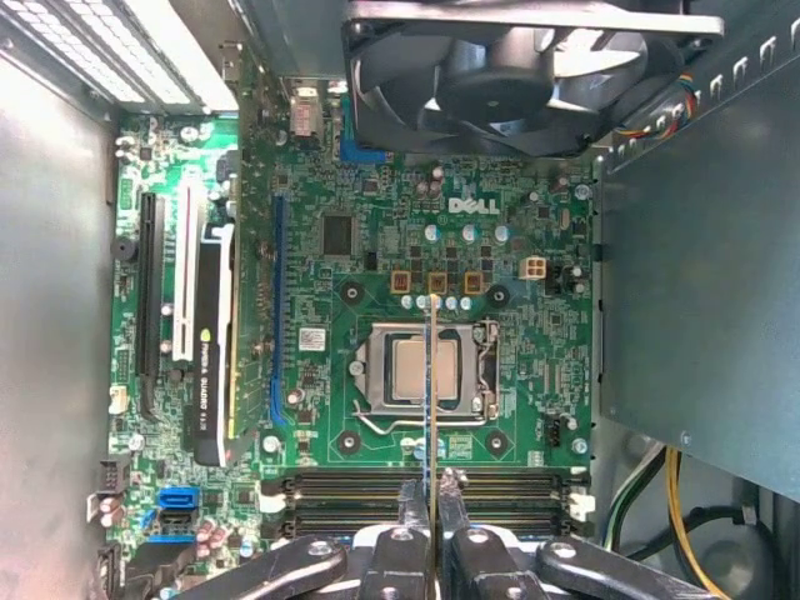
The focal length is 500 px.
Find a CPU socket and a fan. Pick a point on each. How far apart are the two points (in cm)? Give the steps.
CPU socket: at (393, 356), depth: about 24.8 cm
Fan: at (459, 86), depth: about 15.0 cm
Offset across the image: about 9.5 cm
Depth offset = 24.8 - 15.0 = 9.8 cm
Straight-line distance = sqrt(offset across the image^2 + depth offset^2) = sqrt(9.5^2 + 9.8^2) = 13.6 cm
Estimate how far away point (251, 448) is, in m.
0.248
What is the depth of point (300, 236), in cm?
25.2
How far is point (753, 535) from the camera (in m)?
0.270
